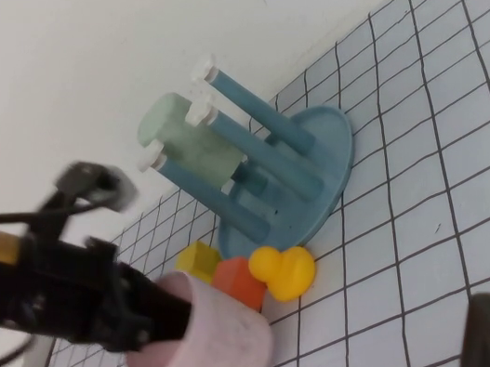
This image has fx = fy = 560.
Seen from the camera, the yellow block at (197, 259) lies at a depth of 519 mm.
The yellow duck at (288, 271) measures 47 mm across.
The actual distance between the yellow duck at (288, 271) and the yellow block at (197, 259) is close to 130 mm.
